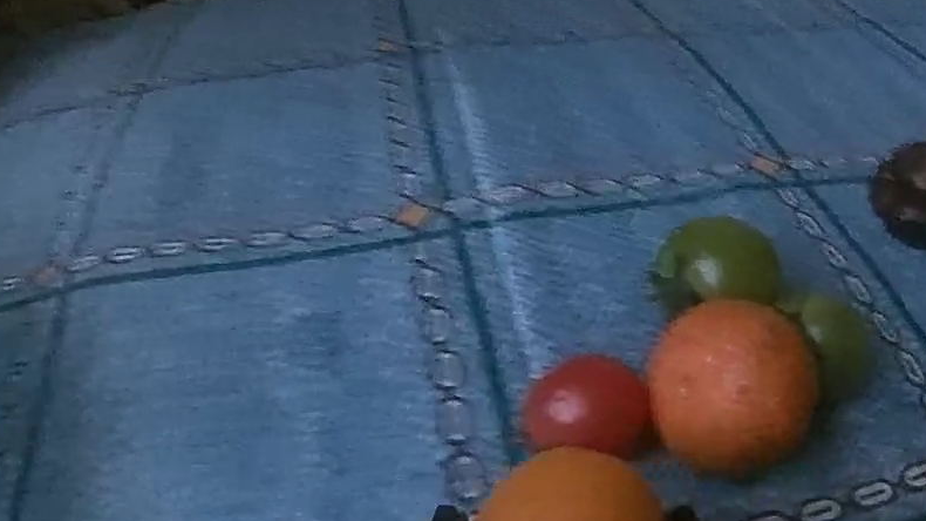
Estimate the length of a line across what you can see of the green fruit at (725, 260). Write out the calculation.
Physical span ≈ 3.2 cm
Endpoints: (652, 265), (776, 257)
Span in the image = √((776 − 652)² + (265 − 257)²) = 124 px
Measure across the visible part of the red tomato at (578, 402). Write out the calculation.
Physical span ≈ 2.7 cm
Endpoints: (526, 398), (650, 409)
Span in the image = √((650 − 526)² + (409 − 398)²) = 124 px
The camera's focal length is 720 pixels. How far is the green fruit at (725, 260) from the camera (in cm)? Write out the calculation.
Depth = focal length × physical span ÷ span in the image = 720 × 3.2 ÷ 124 = 18.6 cm
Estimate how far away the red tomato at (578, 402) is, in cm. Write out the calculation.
Depth = focal length × physical span ÷ span in the image = 720 × 2.7 ÷ 124 = 15.7 cm
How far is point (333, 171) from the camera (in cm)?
23.7
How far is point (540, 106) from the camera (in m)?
0.272
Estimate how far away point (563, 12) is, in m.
0.346
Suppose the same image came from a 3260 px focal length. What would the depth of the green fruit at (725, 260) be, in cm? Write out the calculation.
Depth = focal length × physical span ÷ span in the image = 3260 × 3.2 ÷ 124 = 84.1 cm
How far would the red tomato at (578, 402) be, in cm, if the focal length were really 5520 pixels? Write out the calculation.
Depth = focal length × physical span ÷ span in the image = 5520 × 2.7 ÷ 124 = 120.2 cm
